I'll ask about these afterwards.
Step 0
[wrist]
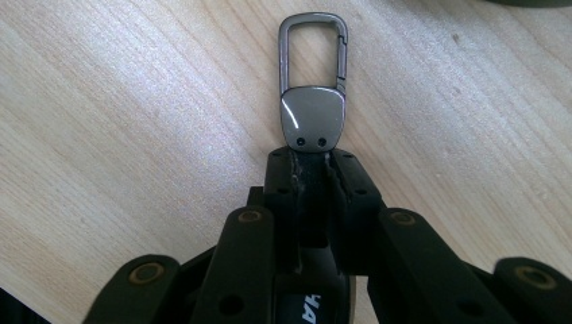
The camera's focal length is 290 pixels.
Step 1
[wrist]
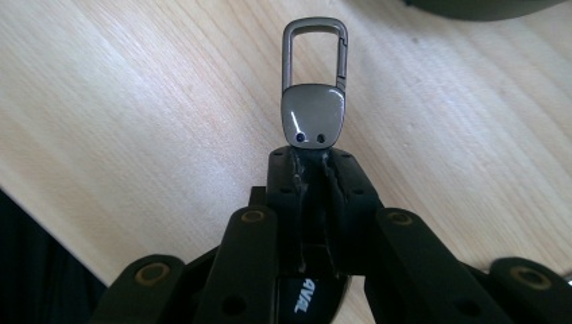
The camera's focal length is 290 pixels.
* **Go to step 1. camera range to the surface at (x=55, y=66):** 13.8 cm.
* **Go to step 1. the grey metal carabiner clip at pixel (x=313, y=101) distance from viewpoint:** 8.5 cm.
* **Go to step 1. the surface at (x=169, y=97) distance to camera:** 14.1 cm.
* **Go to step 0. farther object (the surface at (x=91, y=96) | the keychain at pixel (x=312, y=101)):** The surface at (x=91, y=96).
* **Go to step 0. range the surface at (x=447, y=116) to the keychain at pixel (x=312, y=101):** 5.5 cm.
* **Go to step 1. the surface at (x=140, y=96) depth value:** 14.1 cm.
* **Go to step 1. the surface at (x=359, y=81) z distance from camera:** 13.9 cm.
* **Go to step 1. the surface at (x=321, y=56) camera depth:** 13.7 cm.
